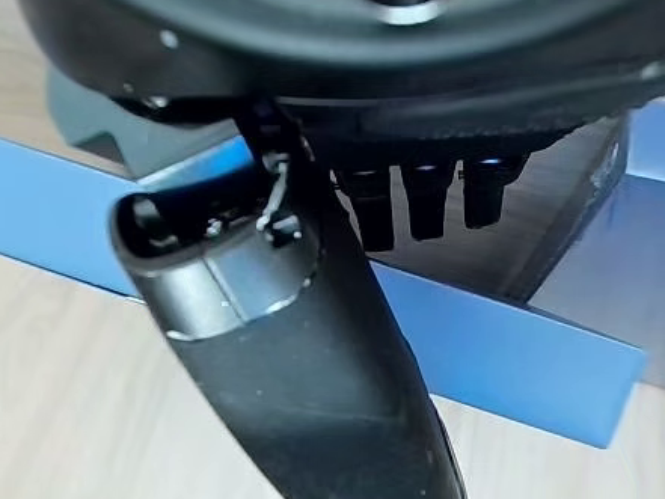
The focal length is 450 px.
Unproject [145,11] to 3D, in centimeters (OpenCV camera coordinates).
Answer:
(-1.7, -2.2, 4.7)

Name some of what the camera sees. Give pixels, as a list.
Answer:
- empty folder (15, 204)

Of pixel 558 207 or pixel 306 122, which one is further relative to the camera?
pixel 558 207

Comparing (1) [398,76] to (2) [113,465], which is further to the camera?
(2) [113,465]

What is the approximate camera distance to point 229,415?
2.42 inches

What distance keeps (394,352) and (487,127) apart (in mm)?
34

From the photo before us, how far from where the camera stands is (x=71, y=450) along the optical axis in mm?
314

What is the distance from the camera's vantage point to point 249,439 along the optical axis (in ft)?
0.207

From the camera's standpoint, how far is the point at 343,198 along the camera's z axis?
123 mm

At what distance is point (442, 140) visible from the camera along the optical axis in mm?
74

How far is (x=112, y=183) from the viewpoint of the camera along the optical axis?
0.148 m

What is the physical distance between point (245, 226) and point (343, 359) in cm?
2.2

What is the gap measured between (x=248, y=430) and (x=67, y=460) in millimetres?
320

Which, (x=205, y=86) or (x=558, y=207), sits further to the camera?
(x=558, y=207)

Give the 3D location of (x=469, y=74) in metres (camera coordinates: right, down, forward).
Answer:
(0.015, -0.018, 0.049)

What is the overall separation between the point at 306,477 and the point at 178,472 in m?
0.267

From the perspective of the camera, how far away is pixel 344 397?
0.061 m

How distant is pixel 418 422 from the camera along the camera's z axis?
6.8 centimetres
